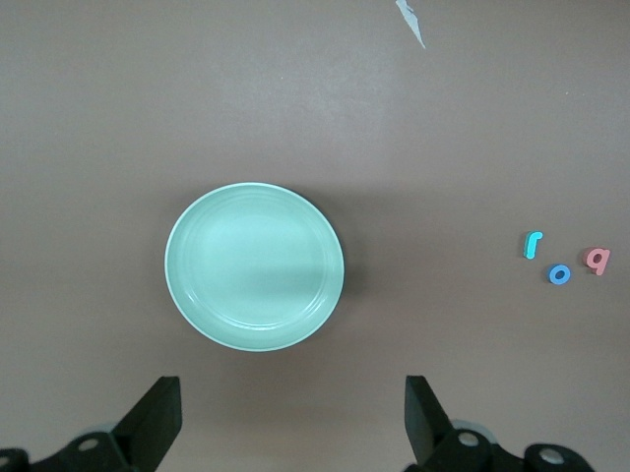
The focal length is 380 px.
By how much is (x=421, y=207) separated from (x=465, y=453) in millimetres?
356

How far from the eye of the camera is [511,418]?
50.8 centimetres

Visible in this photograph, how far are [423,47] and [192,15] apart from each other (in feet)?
0.774

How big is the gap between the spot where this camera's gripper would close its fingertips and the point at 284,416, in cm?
37.9

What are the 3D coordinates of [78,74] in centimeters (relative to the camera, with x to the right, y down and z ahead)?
(-24.8, -17.2, 39.0)

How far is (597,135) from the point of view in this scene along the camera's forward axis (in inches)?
16.30

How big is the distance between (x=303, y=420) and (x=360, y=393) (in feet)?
0.278

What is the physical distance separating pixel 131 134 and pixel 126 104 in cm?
3.0

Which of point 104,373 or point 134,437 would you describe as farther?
point 104,373

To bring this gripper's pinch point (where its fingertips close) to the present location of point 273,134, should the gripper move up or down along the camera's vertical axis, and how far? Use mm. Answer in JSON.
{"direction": "up", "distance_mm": 176}

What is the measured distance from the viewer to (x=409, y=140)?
16.27 inches

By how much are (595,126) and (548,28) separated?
0.117 metres

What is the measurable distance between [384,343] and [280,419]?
17.4 cm

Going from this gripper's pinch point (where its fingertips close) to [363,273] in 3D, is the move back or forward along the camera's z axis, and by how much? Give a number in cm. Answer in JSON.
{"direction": "forward", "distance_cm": 28.8}

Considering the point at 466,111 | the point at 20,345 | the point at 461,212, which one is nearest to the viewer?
the point at 466,111

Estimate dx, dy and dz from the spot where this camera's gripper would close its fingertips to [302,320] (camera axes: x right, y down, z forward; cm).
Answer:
(-0.8, 3.1, 28.4)

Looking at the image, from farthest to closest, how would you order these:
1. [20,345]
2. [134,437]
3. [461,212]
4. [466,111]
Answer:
[20,345] > [461,212] > [466,111] > [134,437]

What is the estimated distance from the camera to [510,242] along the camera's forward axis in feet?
1.459

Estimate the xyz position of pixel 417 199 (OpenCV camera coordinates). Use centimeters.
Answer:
(11.2, -4.7, 43.0)

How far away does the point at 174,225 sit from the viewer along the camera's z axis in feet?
1.329

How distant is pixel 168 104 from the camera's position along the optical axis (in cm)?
40.0

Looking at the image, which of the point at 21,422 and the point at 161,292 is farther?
the point at 21,422

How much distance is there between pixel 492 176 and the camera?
1.393 ft

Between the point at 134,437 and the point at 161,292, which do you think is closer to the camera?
the point at 134,437

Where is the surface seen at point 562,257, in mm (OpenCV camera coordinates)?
(291, 20, 450)

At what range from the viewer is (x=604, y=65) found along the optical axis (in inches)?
15.57

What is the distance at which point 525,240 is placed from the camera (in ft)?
1.456
